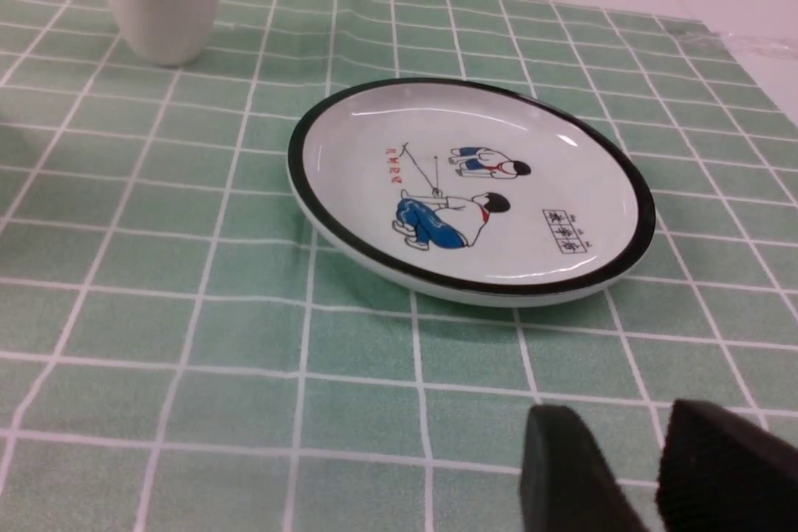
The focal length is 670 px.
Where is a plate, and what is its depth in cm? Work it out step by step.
Position in the image: (459, 185)
Edge pixels: (289, 147), (651, 238)
Apparent span = √((651 - 289)² + (238 - 147)²) = 373 px
Physical span ≈ 18.7 cm
Distance = focal length · physical span / apparent span = 670 · 18.7 / 373 = 33.6 cm
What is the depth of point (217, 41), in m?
0.47
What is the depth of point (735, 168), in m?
0.44
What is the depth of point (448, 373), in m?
0.28
